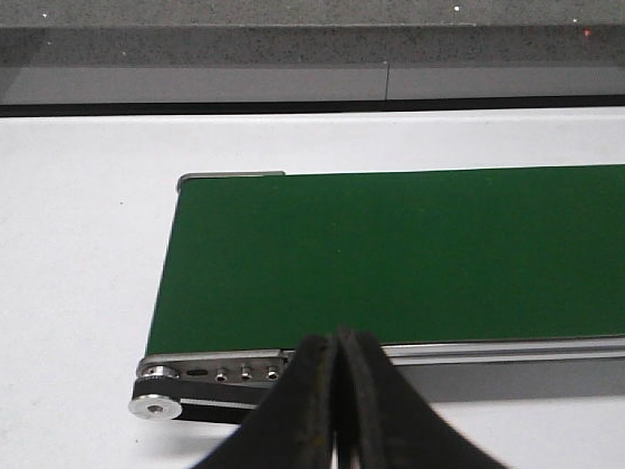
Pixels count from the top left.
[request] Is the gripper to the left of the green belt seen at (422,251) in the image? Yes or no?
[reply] Yes
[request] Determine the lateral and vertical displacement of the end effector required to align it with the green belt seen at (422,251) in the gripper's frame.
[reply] Right: 62 mm / down: 59 mm
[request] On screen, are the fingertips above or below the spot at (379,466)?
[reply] Above
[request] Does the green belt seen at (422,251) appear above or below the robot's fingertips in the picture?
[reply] Above
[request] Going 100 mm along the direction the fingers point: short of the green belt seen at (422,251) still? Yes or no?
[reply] Yes
